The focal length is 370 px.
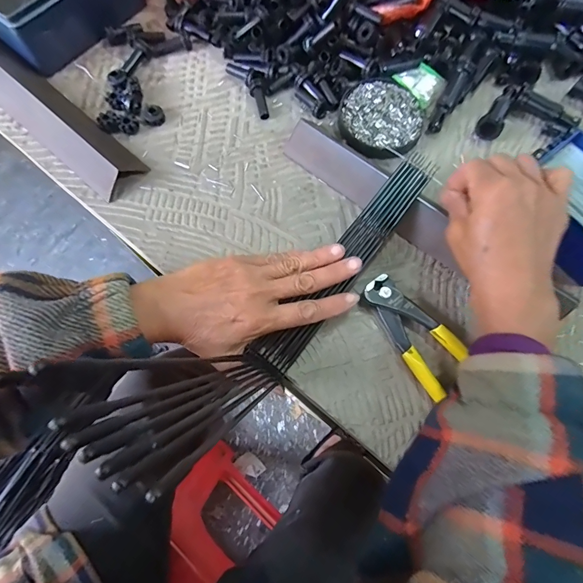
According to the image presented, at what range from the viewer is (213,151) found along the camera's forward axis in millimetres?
360

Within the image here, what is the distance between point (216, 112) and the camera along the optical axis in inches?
14.80

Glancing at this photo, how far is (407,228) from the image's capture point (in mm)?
331

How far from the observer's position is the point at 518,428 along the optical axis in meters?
0.217

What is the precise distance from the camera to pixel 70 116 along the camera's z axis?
0.377m

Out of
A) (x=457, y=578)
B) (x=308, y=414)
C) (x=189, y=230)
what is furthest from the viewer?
(x=308, y=414)

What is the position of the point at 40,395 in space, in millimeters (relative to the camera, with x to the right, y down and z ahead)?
(-181, 75, 267)

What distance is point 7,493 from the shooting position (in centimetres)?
81.8

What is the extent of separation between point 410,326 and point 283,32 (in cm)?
31.6

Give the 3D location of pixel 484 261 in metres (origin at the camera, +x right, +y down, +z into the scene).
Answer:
(0.133, -0.020, 0.254)

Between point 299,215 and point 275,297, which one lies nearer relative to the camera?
point 275,297

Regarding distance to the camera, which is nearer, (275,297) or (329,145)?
(275,297)

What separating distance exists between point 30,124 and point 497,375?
1.514 ft

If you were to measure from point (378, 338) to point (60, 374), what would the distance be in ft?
0.800

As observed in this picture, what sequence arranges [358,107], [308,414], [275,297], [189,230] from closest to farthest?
[275,297], [189,230], [358,107], [308,414]

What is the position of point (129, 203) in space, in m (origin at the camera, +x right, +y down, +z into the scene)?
(-0.149, -0.081, 0.341)

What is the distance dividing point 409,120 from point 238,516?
994 millimetres

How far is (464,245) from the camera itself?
0.268 m

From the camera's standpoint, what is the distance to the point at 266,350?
0.300 m

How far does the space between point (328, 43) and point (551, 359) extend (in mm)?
343

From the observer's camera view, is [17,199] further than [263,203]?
Yes

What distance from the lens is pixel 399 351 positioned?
30.2cm
